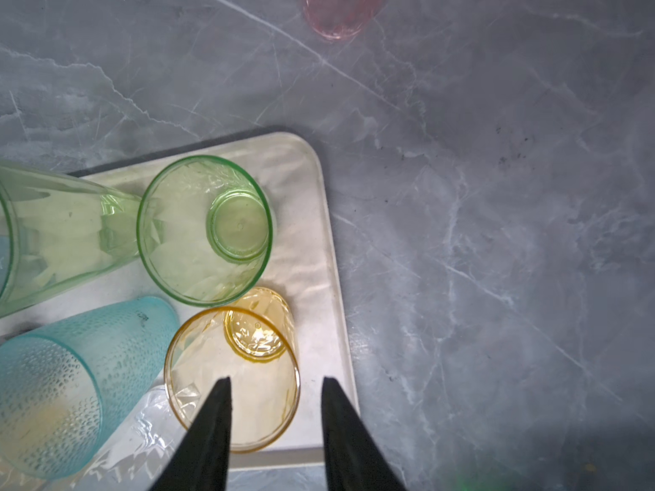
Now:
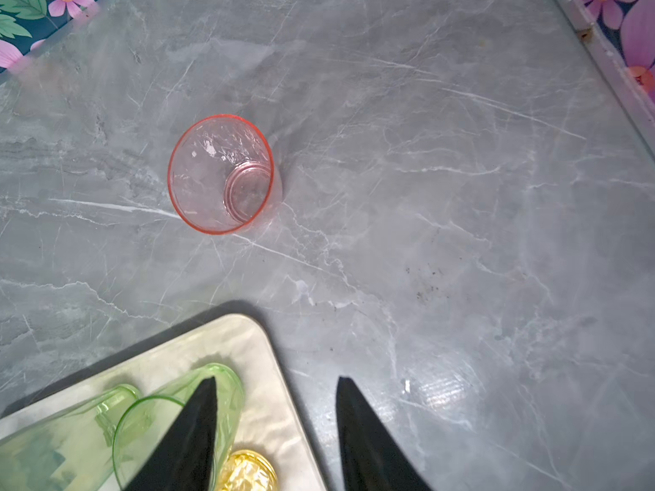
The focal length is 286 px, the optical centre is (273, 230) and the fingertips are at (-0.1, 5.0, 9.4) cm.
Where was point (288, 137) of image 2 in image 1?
out of view
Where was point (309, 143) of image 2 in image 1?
out of view
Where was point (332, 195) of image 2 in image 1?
[436, 22]
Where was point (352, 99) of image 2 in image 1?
out of view
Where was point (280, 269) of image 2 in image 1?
[350, 99]
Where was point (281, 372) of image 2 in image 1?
[328, 214]
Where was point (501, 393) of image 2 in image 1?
[554, 277]
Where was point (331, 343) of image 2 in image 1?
[387, 194]
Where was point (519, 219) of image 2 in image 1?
[641, 98]
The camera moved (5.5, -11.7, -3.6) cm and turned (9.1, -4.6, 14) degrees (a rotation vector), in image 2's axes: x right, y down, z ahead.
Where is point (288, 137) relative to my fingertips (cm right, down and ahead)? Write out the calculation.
In image 1: out of view, so can't triangulate
Depth by eye ≈ 29.2 cm
Right of the camera ≈ 1.6 cm
Down from the camera ≈ -8.9 cm
Offset = (right, down, depth) − fingertips = (1.6, -8.9, 29.2) − (-0.1, 5.0, 9.4) = (1.7, -13.9, 19.8) cm
Between the fingers? no
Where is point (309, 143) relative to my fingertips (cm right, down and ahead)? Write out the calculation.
In image 1: out of view, so can't triangulate
Depth by eye ≈ 28.7 cm
Right of the camera ≈ 3.7 cm
Down from the camera ≈ -8.2 cm
Offset = (right, down, depth) − fingertips = (3.7, -8.2, 28.7) − (-0.1, 5.0, 9.4) = (3.8, -13.2, 19.3) cm
Between the fingers? no
